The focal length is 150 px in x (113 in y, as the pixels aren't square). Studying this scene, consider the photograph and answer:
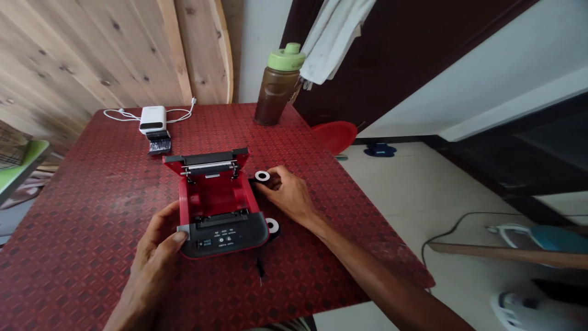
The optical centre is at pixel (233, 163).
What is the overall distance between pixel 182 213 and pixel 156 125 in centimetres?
36.8

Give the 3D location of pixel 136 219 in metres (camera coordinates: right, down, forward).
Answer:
(-0.195, 0.149, 0.296)

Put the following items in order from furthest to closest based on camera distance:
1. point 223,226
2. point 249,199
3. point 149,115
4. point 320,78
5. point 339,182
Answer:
point 320,78
point 149,115
point 339,182
point 249,199
point 223,226

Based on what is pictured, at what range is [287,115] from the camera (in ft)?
1.801

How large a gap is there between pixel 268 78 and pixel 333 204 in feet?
1.395

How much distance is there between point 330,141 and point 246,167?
1044 mm

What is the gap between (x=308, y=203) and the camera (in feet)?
0.842

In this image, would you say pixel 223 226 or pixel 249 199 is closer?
pixel 223 226

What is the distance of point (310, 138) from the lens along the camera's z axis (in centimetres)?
47.1

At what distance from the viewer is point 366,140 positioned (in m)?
1.542

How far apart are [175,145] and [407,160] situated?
2.215m

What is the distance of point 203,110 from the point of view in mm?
551

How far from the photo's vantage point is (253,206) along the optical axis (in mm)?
237

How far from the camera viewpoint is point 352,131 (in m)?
1.071

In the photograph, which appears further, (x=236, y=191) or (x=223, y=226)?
(x=236, y=191)

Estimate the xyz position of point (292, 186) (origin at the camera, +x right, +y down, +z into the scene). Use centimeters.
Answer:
(10.5, 5.3, 26.5)

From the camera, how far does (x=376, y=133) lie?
1.263 m

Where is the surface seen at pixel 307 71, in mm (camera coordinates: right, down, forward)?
(318, -525, 633)

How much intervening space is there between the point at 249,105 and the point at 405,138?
2099mm

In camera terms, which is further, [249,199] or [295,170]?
[295,170]

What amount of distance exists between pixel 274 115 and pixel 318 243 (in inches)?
17.30

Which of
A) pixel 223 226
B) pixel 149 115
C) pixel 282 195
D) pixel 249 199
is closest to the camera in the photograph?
pixel 223 226

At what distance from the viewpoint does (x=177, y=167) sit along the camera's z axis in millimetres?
210
